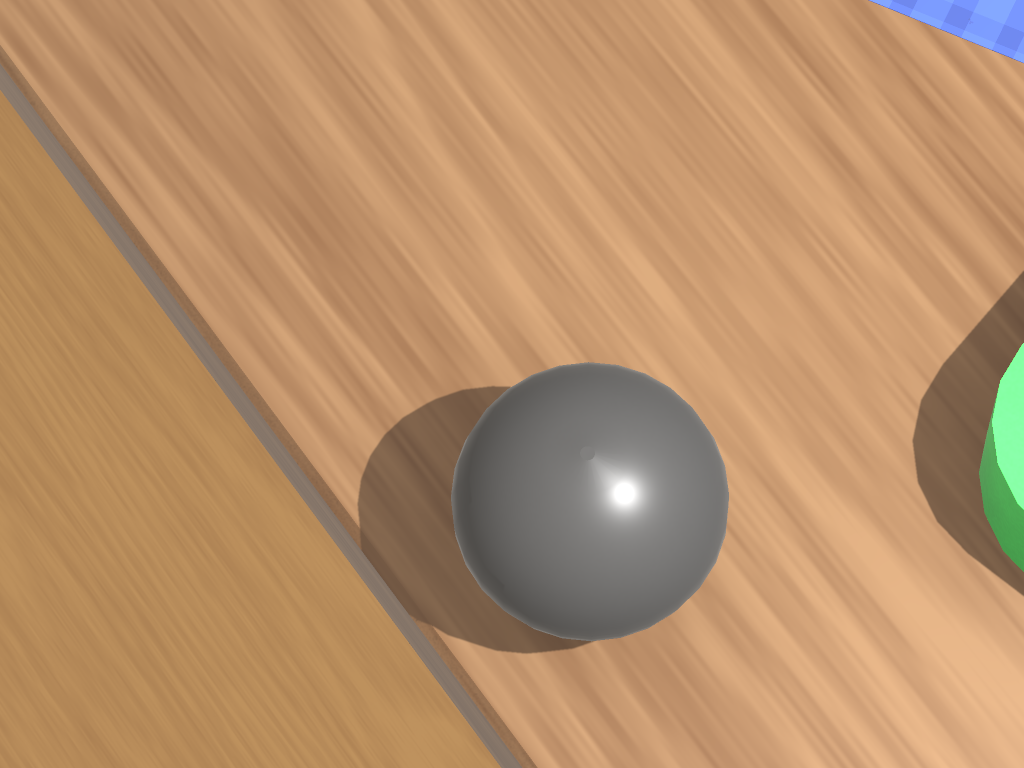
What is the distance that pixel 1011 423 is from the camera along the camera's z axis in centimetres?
62.0

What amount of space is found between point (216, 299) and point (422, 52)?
0.216ft

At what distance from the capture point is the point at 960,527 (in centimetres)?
64.1

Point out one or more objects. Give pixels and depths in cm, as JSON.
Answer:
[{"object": "ball", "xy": [590, 501], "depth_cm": 59.4}]

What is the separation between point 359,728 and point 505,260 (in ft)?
2.217

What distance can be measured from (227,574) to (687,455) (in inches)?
29.84

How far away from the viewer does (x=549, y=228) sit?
0.667 metres

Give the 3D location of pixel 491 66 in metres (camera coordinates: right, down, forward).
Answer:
(-0.004, -0.063, 0.680)

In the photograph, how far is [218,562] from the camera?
1347 millimetres

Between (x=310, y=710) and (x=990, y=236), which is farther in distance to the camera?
(x=310, y=710)

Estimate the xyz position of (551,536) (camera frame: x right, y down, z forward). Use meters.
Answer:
(0.007, 0.027, 0.596)

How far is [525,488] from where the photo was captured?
597mm

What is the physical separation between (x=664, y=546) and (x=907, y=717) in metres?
0.064

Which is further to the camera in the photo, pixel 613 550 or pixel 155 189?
pixel 155 189

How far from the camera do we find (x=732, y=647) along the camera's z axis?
63.4 cm

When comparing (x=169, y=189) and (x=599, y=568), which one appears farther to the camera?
(x=169, y=189)

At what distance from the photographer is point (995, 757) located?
625mm

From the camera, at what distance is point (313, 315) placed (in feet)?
2.172
